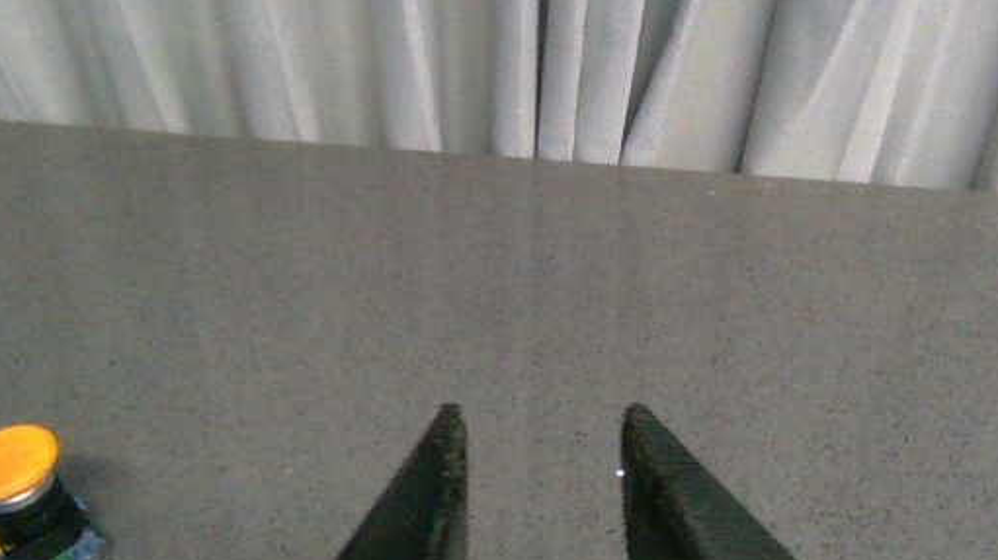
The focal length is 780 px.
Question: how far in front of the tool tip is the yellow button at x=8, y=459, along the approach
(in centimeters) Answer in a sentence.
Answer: In the gripper's forward direction, the gap from the tips to the yellow button at x=8, y=459 measures 15.2 cm.

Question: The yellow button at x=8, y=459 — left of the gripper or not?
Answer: Yes.

